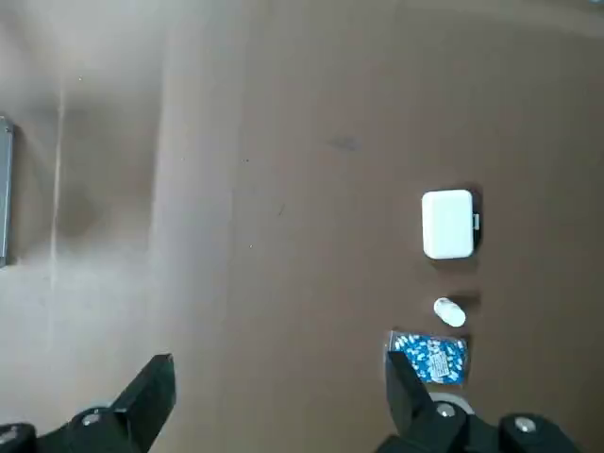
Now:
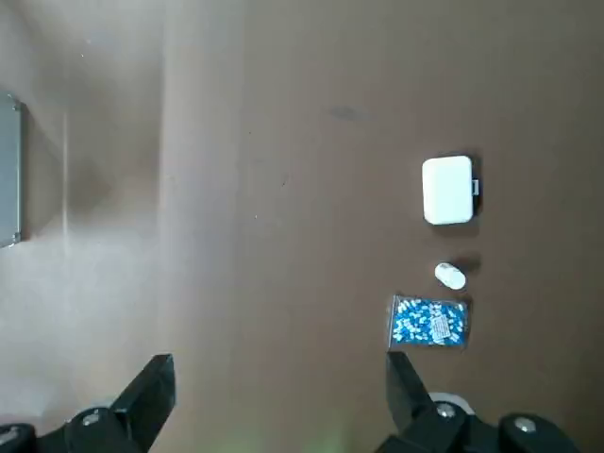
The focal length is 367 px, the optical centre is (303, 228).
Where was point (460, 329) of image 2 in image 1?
[459, 367]
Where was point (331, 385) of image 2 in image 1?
[324, 423]
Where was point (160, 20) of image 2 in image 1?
[160, 46]
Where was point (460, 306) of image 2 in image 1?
[459, 343]
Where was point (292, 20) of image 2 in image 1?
[292, 50]
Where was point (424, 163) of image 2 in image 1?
[424, 196]
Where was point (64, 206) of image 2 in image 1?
[53, 230]
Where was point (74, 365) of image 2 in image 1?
[54, 397]
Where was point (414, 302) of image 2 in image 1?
[412, 338]
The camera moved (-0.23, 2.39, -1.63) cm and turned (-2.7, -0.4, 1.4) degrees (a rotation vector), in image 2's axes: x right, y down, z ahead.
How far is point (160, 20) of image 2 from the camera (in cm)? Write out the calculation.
Same point in image 1: (160, 46)
Lens distortion: small
Without the rotation = (160, 46) rotated by (2.7, 0.4, -1.4) degrees = (155, 28)
Disparity in y = 28 - 20 = 8 px, too small to triangulate
Estimated depth ~ 58.5 cm
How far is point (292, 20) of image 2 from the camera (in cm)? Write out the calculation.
Same point in image 1: (292, 50)
Lens distortion: small
Without the rotation = (292, 50) rotated by (2.7, 0.4, -1.4) degrees = (290, 28)
Disparity in y = 28 - 20 = 8 px, too small to triangulate
Estimated depth ~ 58.5 cm
